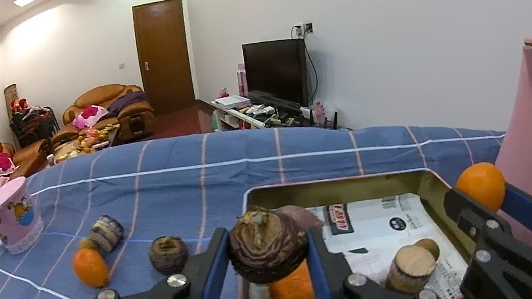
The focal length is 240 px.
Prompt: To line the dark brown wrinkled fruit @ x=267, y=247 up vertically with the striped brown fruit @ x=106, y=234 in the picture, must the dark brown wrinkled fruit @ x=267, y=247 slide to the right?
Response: no

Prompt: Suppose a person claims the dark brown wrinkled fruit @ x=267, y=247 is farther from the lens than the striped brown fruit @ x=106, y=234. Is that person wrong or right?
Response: wrong

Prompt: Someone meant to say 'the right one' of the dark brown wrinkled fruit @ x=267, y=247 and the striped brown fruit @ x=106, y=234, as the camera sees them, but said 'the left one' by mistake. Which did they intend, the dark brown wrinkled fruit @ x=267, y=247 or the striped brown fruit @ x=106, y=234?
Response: the dark brown wrinkled fruit

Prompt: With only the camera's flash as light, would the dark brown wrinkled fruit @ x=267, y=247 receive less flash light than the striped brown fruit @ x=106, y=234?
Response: no

